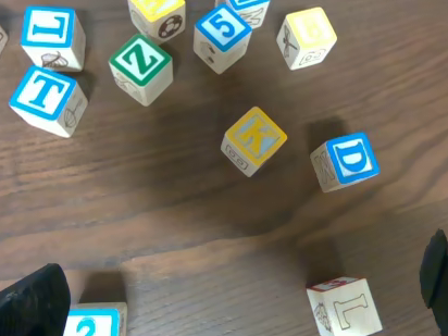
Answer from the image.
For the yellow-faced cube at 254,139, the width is 0.04 m.
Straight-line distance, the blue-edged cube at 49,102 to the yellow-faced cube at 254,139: 0.13 m.
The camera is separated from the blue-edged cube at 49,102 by 0.21 m.
